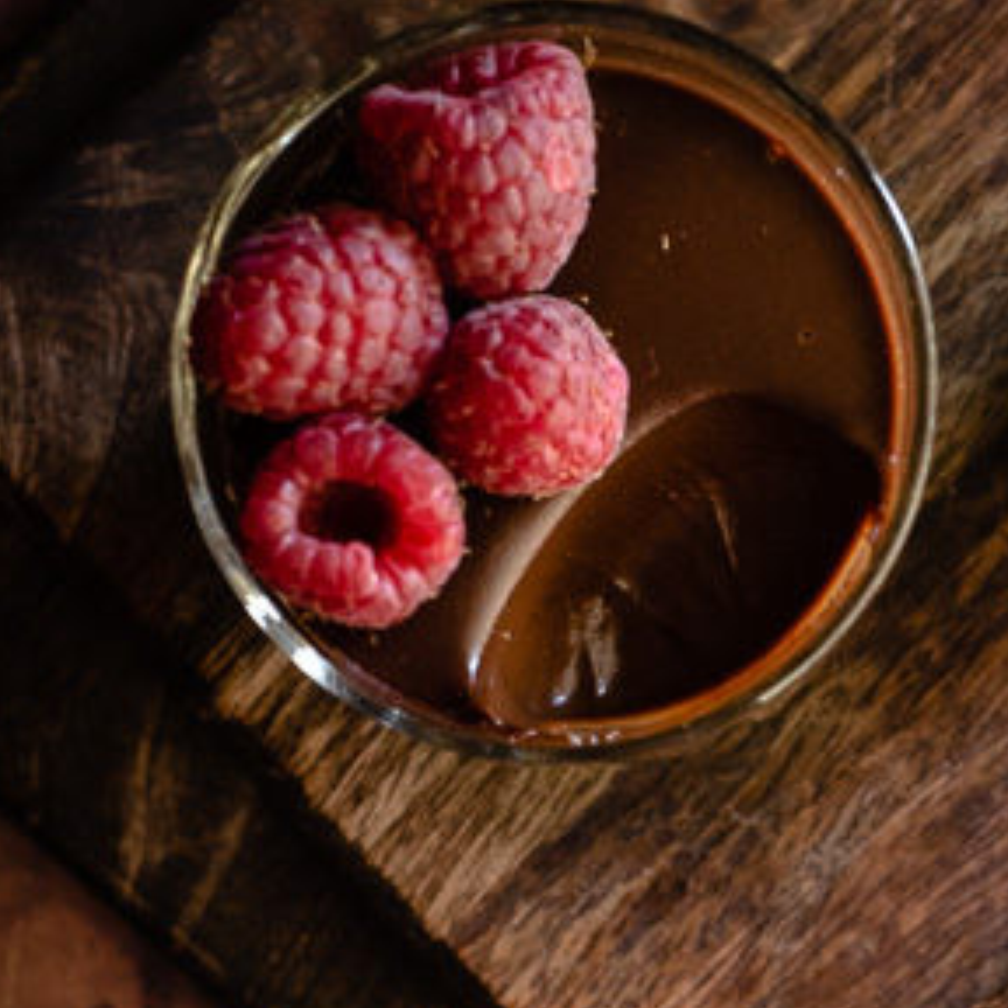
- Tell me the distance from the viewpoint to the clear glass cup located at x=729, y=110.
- The camera is 32.3 centimetres from the clear glass cup located at x=729, y=110.
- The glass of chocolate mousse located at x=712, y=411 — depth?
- It's about 32.1 centimetres away.
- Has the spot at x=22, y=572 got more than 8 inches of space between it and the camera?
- Yes
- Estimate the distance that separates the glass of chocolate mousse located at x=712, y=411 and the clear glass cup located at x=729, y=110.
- approx 3.1 centimetres
